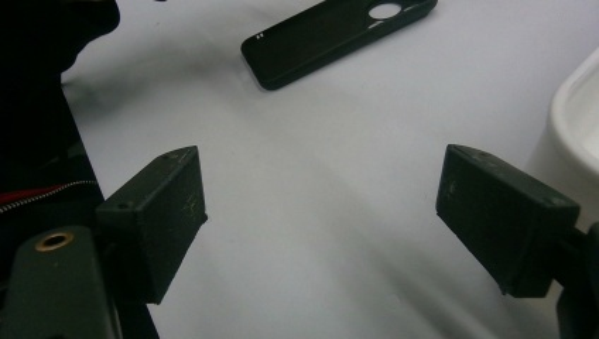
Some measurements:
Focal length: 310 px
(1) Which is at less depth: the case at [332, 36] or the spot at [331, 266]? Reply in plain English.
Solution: Checking the case at [332, 36] against the spot at [331, 266], the one with less depth is the spot at [331, 266].
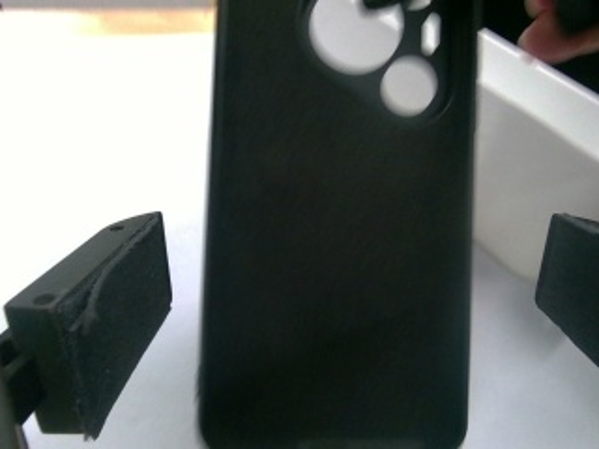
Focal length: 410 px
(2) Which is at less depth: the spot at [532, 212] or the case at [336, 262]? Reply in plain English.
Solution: Checking the spot at [532, 212] against the case at [336, 262], the one with less depth is the case at [336, 262].
